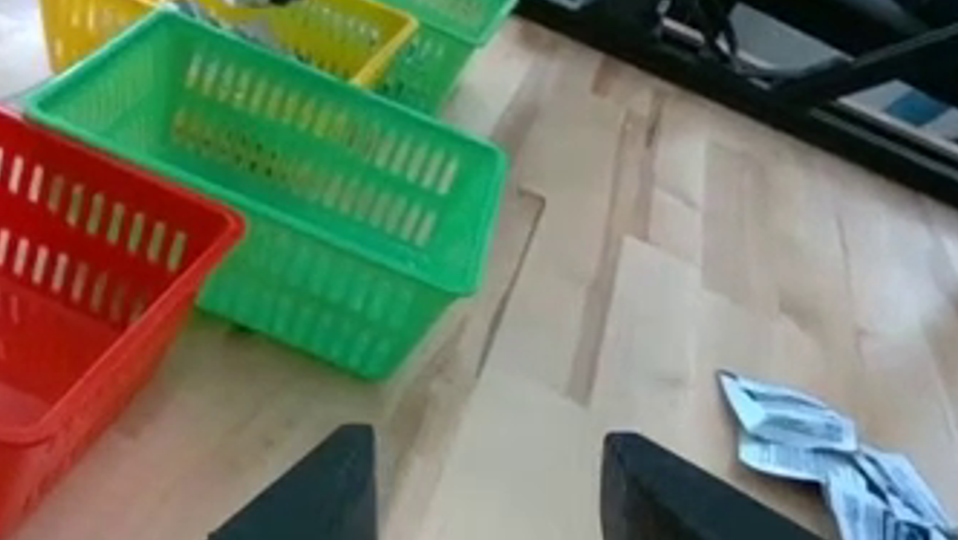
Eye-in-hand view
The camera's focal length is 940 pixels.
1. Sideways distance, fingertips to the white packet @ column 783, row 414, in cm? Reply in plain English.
Lining my fingers up with the white packet @ column 783, row 414 takes a sideways move of 14.9 cm right.
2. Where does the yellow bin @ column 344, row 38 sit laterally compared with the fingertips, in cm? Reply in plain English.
The sideways correction needed to align the end effector with the yellow bin @ column 344, row 38 is 5.0 cm left.
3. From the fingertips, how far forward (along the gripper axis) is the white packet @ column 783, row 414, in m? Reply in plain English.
For the fingertips to be even with the white packet @ column 783, row 414, the arm must advance 0.269 m.
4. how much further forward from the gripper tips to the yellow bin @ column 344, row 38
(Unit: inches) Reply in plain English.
Along the gripper's pointing direction, the yellow bin @ column 344, row 38 lies ahead of the fingertips by 16.6 in.
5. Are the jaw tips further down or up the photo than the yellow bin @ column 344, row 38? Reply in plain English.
The jaw tips are further down in the photo.
